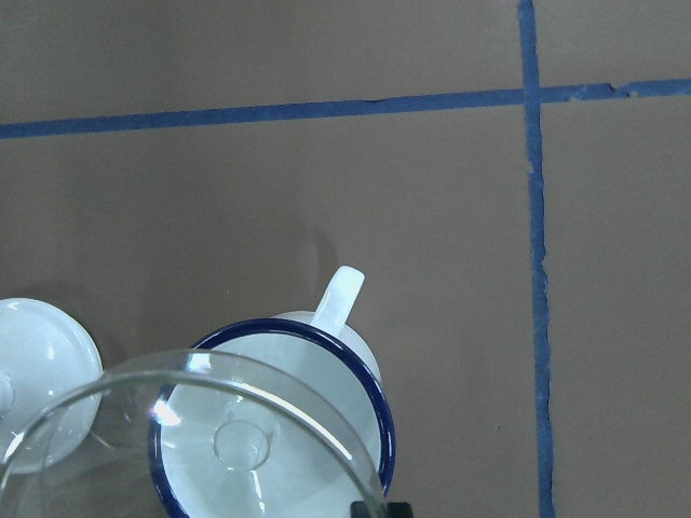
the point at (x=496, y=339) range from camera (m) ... 0.310
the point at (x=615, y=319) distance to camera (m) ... 0.304
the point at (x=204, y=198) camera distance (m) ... 0.324
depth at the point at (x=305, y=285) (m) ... 0.319
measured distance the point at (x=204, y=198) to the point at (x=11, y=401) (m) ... 0.172
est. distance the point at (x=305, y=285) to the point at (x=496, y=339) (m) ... 0.124
